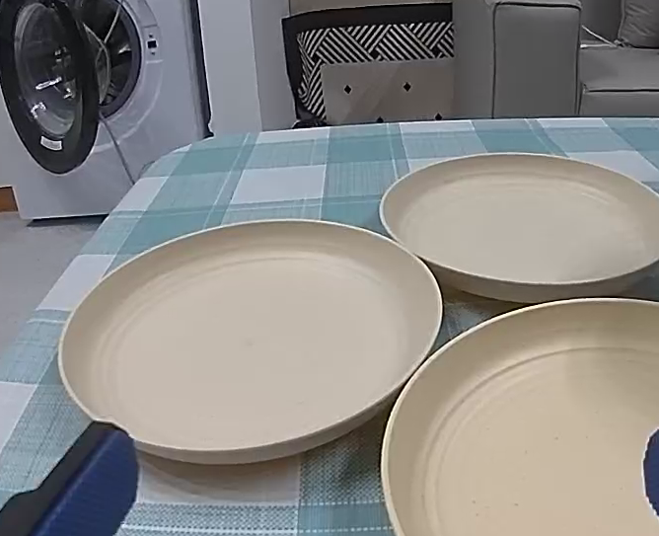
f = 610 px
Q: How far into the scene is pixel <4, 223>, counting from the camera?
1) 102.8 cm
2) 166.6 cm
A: 2
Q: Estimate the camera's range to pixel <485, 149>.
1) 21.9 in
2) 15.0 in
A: 1
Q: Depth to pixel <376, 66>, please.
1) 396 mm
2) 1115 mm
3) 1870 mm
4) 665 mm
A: 3
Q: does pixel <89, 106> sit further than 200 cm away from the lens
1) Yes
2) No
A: 2
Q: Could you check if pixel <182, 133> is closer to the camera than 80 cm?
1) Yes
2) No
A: 2
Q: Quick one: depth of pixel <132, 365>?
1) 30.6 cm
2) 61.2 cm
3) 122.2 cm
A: 1
